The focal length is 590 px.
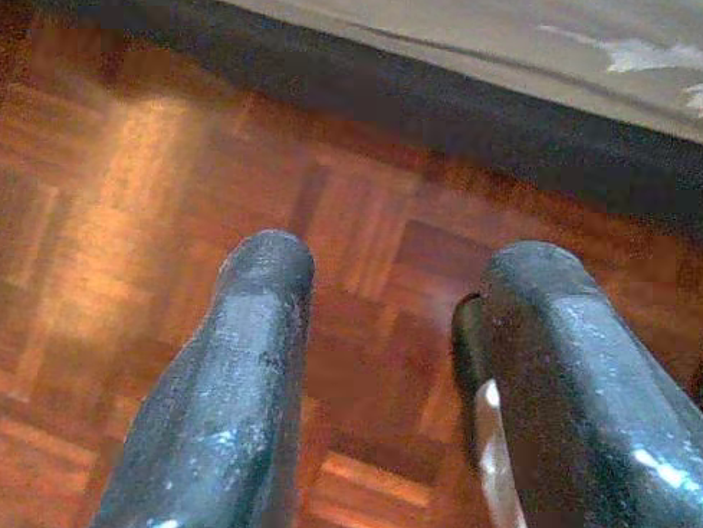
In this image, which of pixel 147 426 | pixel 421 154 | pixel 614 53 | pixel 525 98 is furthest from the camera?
pixel 421 154

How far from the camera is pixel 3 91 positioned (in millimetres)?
718

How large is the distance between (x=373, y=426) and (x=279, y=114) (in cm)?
38.8

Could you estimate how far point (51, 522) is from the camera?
72.3 centimetres

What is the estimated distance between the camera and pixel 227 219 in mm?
698

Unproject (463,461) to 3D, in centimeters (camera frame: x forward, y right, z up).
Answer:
(68.8, 13.0, -23.0)

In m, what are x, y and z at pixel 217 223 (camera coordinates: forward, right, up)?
(0.699, -0.162, 0.049)

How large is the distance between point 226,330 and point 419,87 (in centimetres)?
41.1

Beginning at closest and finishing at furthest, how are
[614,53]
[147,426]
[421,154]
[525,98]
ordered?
[147,426], [614,53], [525,98], [421,154]

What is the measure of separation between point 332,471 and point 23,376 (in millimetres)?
398

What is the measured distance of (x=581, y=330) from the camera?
0.230 ft

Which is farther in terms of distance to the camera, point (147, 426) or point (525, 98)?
point (525, 98)

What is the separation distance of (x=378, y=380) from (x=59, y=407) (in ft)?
1.288

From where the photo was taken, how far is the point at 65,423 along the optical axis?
718 mm

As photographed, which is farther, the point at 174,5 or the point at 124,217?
the point at 124,217

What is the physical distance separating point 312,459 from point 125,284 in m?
0.309

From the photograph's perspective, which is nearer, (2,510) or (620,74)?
(620,74)

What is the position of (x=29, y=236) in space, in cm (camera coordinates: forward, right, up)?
(71.7, -40.1, 3.4)

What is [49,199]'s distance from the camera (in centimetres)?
71.4

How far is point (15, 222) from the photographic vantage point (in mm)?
718

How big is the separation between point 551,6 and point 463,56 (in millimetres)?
86

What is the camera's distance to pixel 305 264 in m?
0.094

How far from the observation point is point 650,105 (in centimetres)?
39.2
